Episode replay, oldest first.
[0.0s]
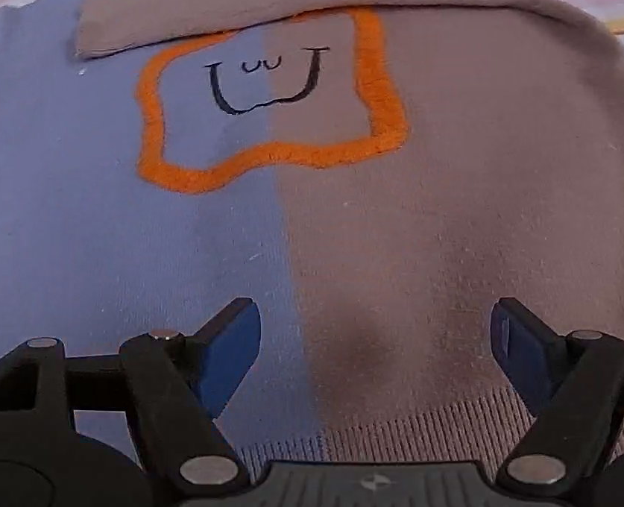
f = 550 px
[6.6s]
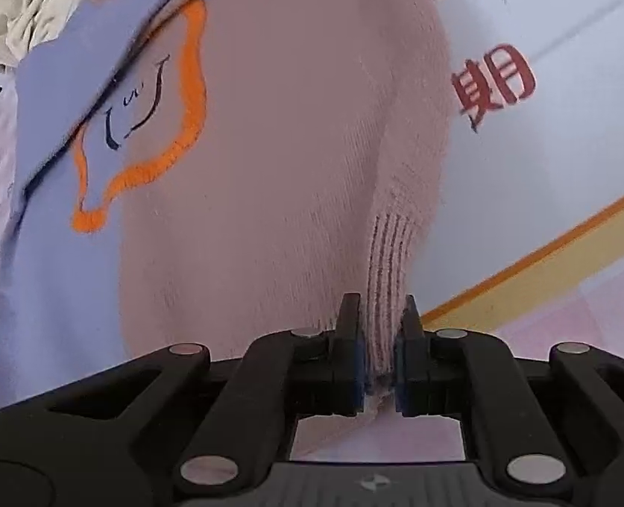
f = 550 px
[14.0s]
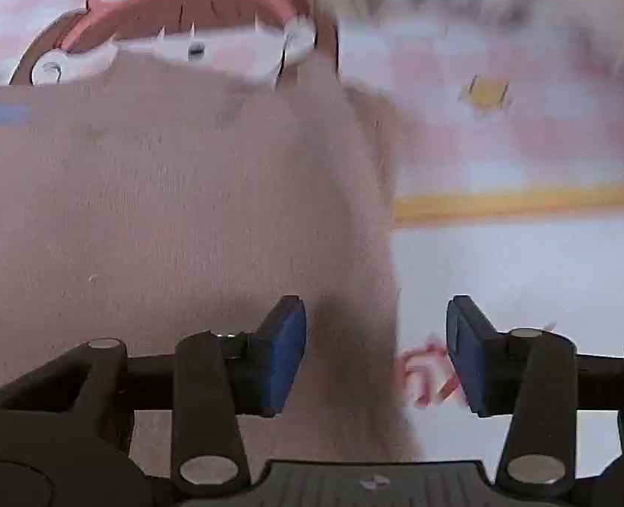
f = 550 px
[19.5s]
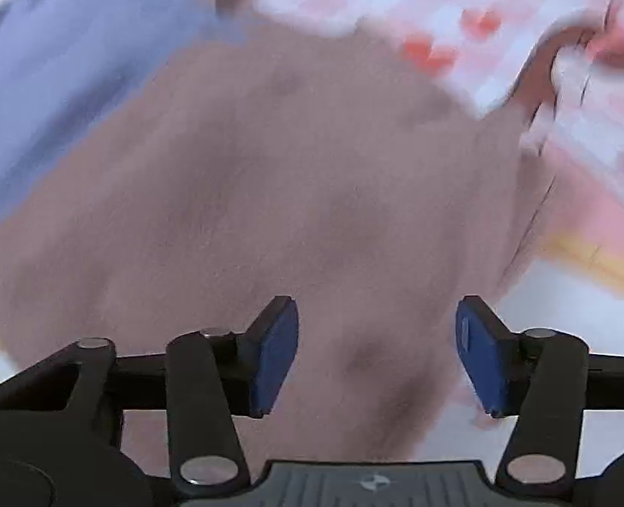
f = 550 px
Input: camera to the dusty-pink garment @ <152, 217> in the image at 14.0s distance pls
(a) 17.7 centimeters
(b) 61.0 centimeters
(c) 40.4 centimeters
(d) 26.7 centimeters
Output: a
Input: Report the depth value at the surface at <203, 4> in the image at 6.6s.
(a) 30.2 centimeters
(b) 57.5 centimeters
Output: a
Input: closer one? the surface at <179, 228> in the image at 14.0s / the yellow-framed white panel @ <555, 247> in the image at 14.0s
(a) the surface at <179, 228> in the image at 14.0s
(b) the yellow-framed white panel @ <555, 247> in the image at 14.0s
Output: a
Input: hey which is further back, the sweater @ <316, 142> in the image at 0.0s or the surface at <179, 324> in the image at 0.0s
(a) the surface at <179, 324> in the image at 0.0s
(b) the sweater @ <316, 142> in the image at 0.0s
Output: b
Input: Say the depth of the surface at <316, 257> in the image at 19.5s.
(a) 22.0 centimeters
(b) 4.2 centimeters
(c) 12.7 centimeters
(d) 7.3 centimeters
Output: a
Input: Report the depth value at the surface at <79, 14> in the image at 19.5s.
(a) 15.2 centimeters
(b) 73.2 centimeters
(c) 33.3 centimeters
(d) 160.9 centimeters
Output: c
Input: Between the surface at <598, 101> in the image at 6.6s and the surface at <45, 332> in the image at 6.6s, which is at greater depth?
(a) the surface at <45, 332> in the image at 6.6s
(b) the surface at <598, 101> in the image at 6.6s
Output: a
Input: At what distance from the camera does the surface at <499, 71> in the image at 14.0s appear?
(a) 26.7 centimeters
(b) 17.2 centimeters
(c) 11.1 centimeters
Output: a
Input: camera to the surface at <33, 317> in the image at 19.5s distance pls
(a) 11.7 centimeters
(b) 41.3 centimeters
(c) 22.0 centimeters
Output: c
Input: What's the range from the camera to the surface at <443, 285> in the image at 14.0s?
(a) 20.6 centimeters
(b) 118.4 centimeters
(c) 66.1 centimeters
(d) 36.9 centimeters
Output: a
